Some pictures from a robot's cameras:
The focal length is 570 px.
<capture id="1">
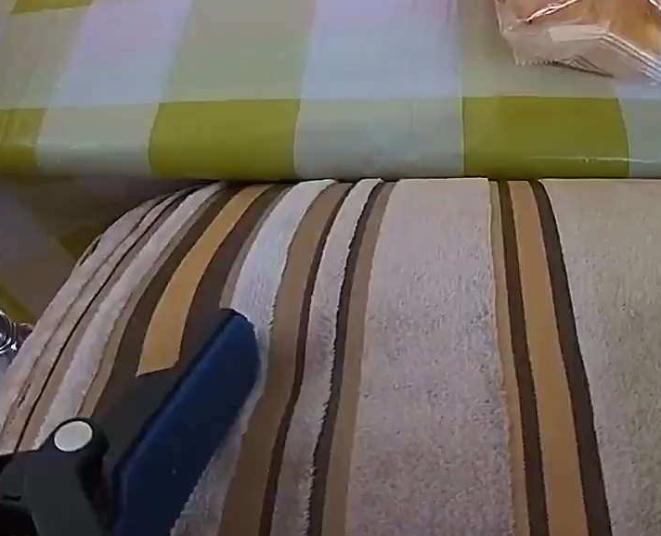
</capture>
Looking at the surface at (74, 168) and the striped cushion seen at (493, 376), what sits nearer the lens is the striped cushion seen at (493, 376).
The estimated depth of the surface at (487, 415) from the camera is 4.0 inches.
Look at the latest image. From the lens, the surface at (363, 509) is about 3.7 inches away.
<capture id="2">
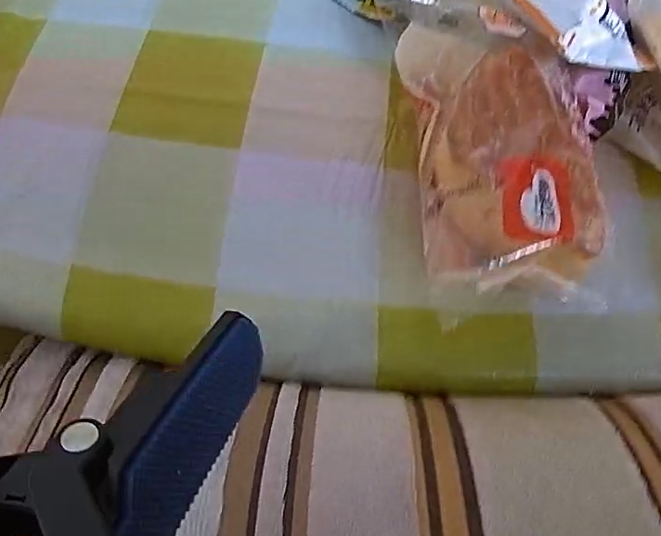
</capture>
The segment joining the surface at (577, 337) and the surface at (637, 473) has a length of 2.5 inches.
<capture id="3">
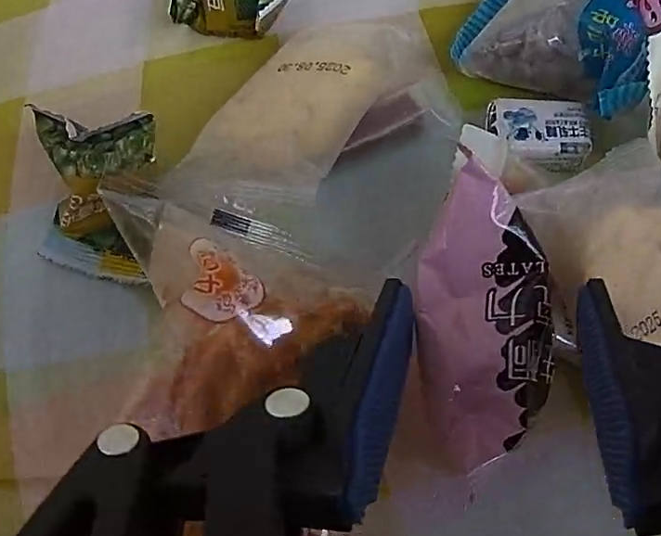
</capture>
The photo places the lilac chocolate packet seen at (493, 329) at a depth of 4.7 inches.
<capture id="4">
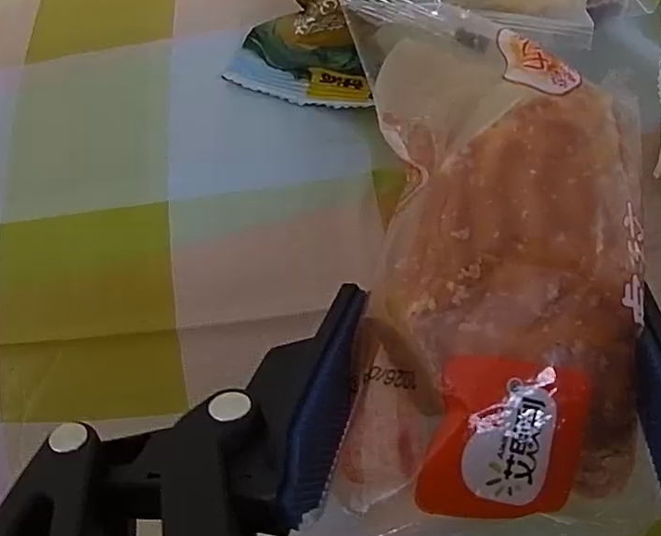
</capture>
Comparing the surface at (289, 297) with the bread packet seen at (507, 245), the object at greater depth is the surface at (289, 297).
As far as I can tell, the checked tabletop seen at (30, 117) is 6.4 inches from the camera.
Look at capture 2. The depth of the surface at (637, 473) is 5.8 inches.
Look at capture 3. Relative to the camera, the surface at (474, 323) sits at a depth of 4.7 inches.
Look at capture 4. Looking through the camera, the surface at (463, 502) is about 3.1 inches away.
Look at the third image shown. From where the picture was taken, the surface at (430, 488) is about 5.7 inches away.
